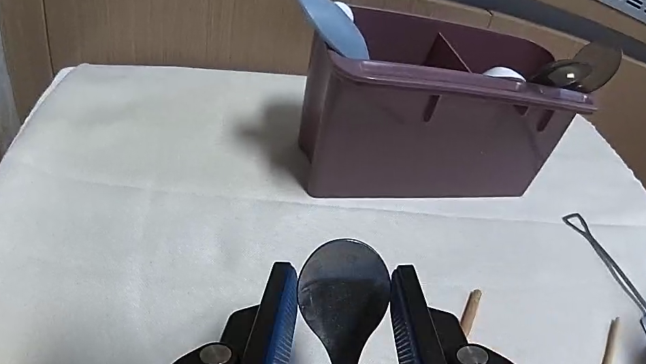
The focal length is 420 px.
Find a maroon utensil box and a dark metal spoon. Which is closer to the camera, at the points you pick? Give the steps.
Maroon utensil box: pixel (401, 123), depth ≈ 23.9 cm
Dark metal spoon: pixel (345, 276), depth ≈ 12.3 cm
Depths: 12.3 < 23.9
Answer: dark metal spoon
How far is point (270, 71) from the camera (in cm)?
39.4
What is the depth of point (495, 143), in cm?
26.6
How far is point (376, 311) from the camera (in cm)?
11.8
